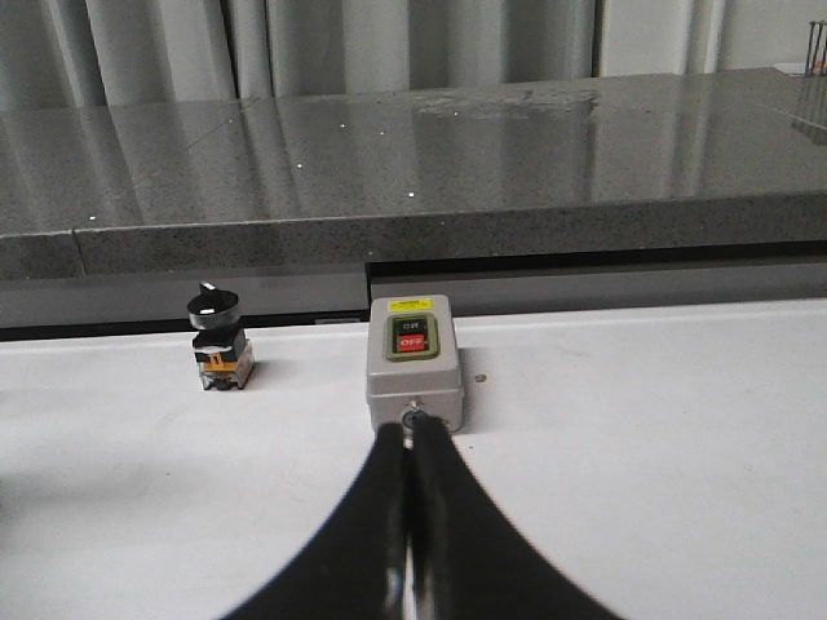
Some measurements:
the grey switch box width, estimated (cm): 5.6
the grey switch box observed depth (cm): 37.5
